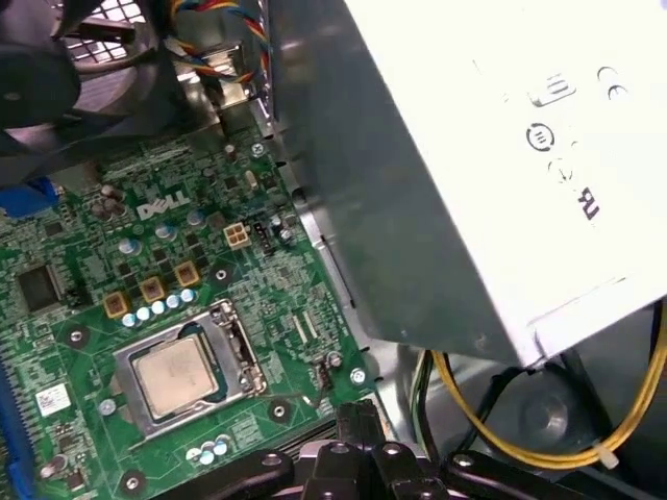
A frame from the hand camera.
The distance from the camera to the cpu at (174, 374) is 19.7 centimeters.
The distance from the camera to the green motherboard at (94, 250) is 20.8 centimeters.
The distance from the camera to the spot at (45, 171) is 16.1 centimeters.
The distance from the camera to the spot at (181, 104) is 15.9 centimeters.
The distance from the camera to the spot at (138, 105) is 15.9 centimeters.
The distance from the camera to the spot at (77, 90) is 13.0 centimeters.
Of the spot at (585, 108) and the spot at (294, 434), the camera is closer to the spot at (585, 108).
